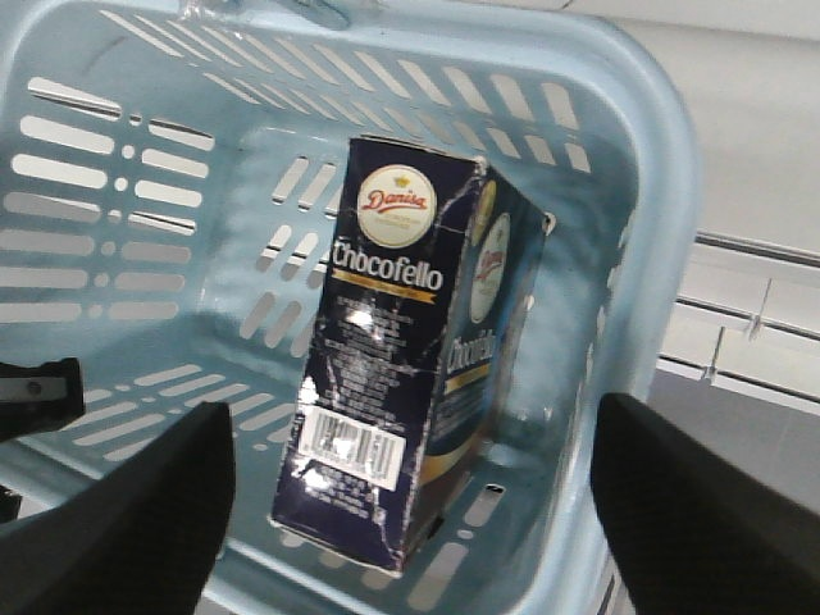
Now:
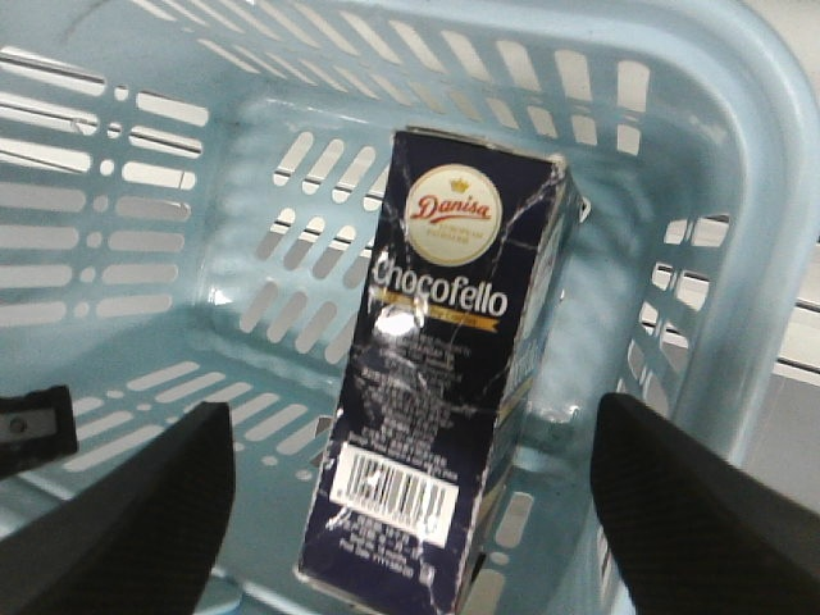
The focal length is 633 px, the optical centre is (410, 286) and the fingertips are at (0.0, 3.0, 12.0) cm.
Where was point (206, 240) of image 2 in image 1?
[211, 254]
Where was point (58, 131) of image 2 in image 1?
[78, 151]
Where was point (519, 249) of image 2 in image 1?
[451, 233]
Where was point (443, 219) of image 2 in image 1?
[389, 209]
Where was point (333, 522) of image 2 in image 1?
[301, 472]
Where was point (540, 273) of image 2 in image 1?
[483, 263]
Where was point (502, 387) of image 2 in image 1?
[439, 350]
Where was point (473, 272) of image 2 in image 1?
[413, 253]
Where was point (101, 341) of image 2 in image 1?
[112, 341]
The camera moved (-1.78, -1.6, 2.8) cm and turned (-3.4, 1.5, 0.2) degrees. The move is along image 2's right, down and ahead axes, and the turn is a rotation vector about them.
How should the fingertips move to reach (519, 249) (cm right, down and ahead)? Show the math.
In image 1: (451, 233)
Lens distortion: small
Without the rotation = (451, 233) rotated by (3.4, -1.5, -0.2) degrees = (434, 195)
Parallax in x = 434 − 519 = -85 px
Pixels from centre = 434 − 410 = 24 px
Depth = (focal length × move right − pixels from centre × move ahead) ÷ parallax = (633 × (-1.78) − 24 × 2.8) ÷ (-85) = (-1126.74 − 67.2) ÷ (-85) = -1193.94 ÷ (-85) = 14.0 cm
Right of the camera = (x − centre x) × depth ÷ focal length = (519 − 410) × 14.0 ÷ 633 = 2.4 cm
Down from the camera = (y − centre y) × depth ÷ focal length = (249 − 286) × 14.0 ÷ 633 = -0.8 cm
From the fingertips = (right, down, depth) − fingertips = (2.4, -0.8, 14.0) − (0.0, 3.0, 12.0) = (2.4, -3.8, 2.0) cm
Between the fingers? no
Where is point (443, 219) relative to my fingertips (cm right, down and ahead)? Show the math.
In image 1: (389, 209)
Lens distortion: small
Without the rotation = (389, 209) rotated by (3.4, -1.5, -0.2) degrees = (372, 171)
Parallax in x = 372 − 443 = -71 px
Pixels from centre = 372 − 410 = -38 px
Depth = (focal length × move right − pixels from centre × move ahead) ÷ parallax = (633 × (-1.78) − (-38) × 2.8) ÷ (-71) = (-1126.74 − (-106.4)) ÷ (-71) = -1020.34 ÷ (-71) = 14.4 cm
Right of the camera = (x − centre x) × depth ÷ focal length = (443 − 410) × 14.4 ÷ 633 = 0.8 cm
Down from the camera = (y − centre y) × depth ÷ focal length = (219 − 286) × 14.4 ÷ 633 = -1.5 cm
From the fingertips = (right, down, depth) − fingertips = (0.8, -1.5, 14.4) − (0.0, 3.0, 12.0) = (0.8, -4.5, 2.4) cm
Between the fingers? no
